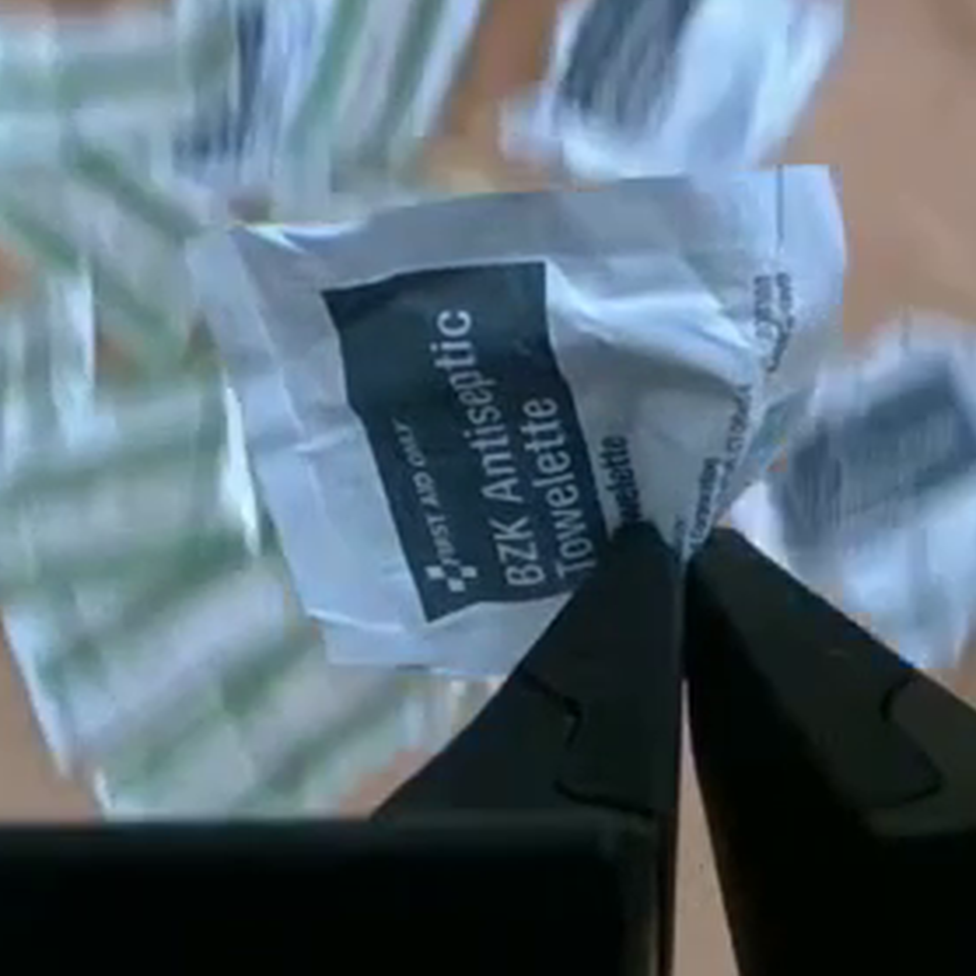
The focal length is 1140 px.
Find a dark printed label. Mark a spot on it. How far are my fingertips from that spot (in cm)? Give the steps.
Where the fingertips would meet: pixel (693, 566), depth ~ 10.9 cm
Dark printed label: pixel (460, 390), depth ~ 10.1 cm
Forward = object depth - fingertip depth = 10.1 - 10.9 = -0.8 cm
Right of the fingertips ~ -2.2 cm
Down from the fingertips ~ -1.7 cm
Distance = sqrt(forward**2 + right**2 + down**2) = sqrt((-0.8)**2 + (-2.2)**2 + (-1.7)**2) = 2.9 cm
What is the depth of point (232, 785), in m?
0.214
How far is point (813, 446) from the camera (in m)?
0.193
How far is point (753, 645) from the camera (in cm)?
7.9
